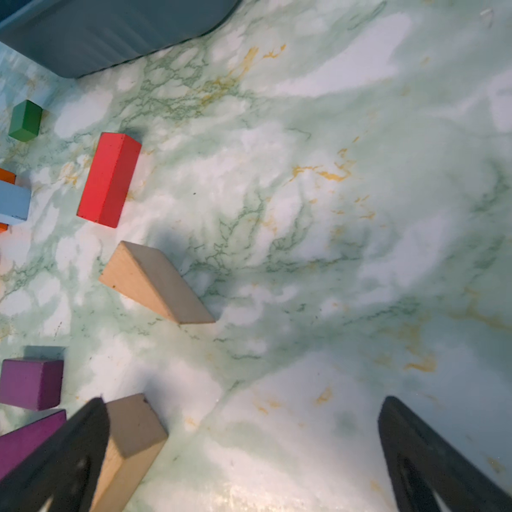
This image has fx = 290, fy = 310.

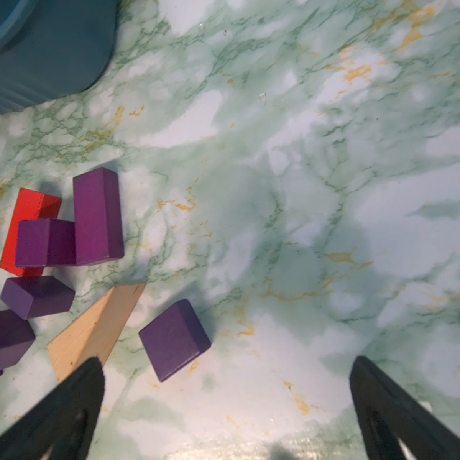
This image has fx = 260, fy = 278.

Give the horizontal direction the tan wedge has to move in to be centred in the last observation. Right
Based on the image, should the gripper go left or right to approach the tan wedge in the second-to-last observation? Left
